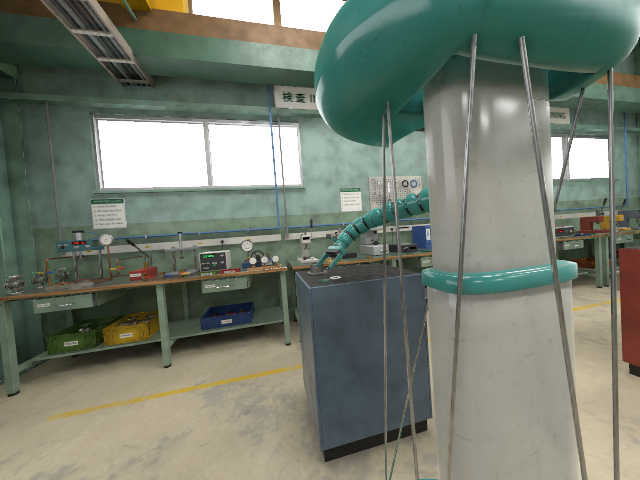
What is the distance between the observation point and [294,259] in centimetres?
292.7

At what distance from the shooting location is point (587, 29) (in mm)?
317

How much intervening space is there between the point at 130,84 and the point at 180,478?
3.541 m

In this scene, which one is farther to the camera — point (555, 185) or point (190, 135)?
point (555, 185)

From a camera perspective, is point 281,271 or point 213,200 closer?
point 281,271

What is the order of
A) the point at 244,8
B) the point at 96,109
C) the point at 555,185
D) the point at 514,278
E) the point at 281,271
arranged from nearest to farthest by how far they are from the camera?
the point at 514,278, the point at 281,271, the point at 96,109, the point at 244,8, the point at 555,185

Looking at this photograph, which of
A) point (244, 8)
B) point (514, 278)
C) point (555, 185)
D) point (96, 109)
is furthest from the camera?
point (555, 185)

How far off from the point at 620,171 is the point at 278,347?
7.110 metres

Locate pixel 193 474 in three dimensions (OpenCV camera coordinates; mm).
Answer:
(-608, 1127, 1083)

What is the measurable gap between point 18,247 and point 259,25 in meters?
3.414

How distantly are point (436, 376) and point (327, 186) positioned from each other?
2816 millimetres

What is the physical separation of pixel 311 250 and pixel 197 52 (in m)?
2.446

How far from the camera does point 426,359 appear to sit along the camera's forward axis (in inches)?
47.08

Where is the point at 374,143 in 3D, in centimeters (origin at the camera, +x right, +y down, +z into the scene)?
(15.4, -27.3, 63.9)

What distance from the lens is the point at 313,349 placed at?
1054mm

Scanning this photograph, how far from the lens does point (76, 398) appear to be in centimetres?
170.6

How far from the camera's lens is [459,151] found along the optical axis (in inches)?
14.94

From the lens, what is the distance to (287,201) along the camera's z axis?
2943 mm

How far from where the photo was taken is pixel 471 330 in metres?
0.370

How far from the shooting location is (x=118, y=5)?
7.023 feet

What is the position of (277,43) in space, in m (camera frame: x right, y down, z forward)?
(-0.468, -2.165, 2.483)

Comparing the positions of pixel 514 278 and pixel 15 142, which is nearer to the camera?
pixel 514 278

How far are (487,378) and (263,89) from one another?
134.91 inches
